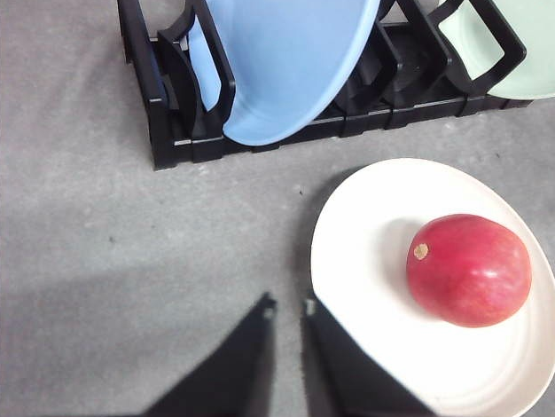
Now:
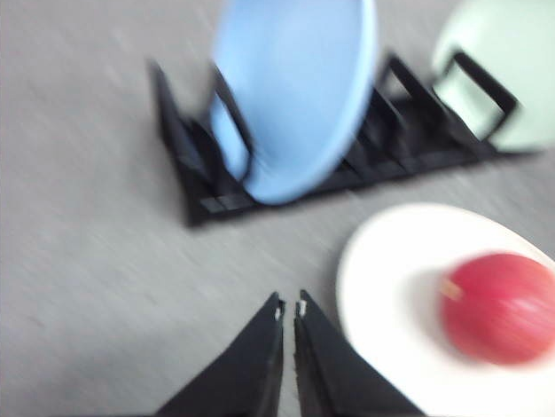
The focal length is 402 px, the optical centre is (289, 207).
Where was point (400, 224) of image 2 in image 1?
[379, 173]
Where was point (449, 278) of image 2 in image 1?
[419, 235]
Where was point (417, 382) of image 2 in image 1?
[375, 334]
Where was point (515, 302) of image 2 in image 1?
[482, 270]
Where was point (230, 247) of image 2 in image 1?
[198, 186]
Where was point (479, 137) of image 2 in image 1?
[475, 81]
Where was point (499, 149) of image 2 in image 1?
[494, 97]
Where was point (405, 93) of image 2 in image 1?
[404, 22]
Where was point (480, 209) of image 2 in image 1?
[464, 161]
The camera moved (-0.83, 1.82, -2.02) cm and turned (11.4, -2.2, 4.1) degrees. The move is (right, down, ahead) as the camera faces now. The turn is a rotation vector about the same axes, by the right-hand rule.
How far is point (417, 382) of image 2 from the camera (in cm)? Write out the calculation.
Match in image 1: (375, 334)
Lens distortion: small
Corrected for the turn = (375, 334) rotated by (-11.4, 2.2, -4.1) degrees = (413, 423)
Disparity in y = 423 - 382 = 41 px
Pixels from centre = 423 - 207 = 216 px
Depth = (focal length * move down - pixels from centre * move ahead) / disparity = (402 * 1.82 - 216 * (-2.02)) / 41 = (731.64 - (-436.32)) / 41 = 1167.96 / 41 = 28.5 cm
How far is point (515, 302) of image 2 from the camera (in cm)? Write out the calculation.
Match in image 1: (482, 270)
Lens distortion: small
Corrected for the turn = (482, 270) rotated by (-11.4, 2.2, -4.1) degrees = (519, 342)
Disparity in y = 342 - 302 = 40 px
Pixels from centre = 342 - 207 = 135 px
Depth = (focal length * move down - pixels from centre * move ahead) / disparity = (402 * 1.82 - 135 * (-2.02)) / 40 = (731.64 - (-272.7)) / 40 = 1004.34 / 40 = 25.1 cm
